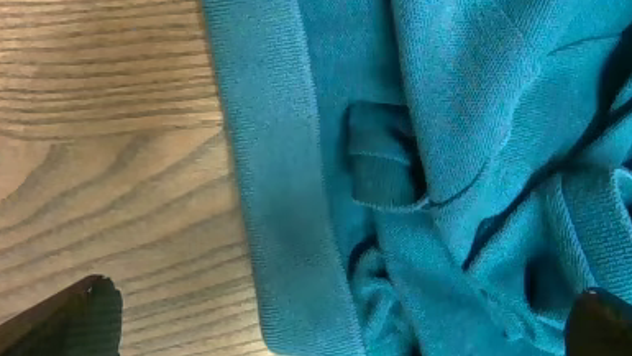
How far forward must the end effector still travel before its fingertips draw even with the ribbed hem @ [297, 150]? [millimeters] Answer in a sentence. Along where the gripper points, the separation between its tips and the ribbed hem @ [297, 150] is 107 mm.
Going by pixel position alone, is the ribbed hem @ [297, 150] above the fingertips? Yes.
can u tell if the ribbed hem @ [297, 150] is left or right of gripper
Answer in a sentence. In this image, the ribbed hem @ [297, 150] sits on the gripper's left.
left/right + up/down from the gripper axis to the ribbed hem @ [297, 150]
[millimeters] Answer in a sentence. In the end effector's frame, pointing the fingers straight at the ribbed hem @ [297, 150] calls for a shift of 19 mm left and 28 mm down.
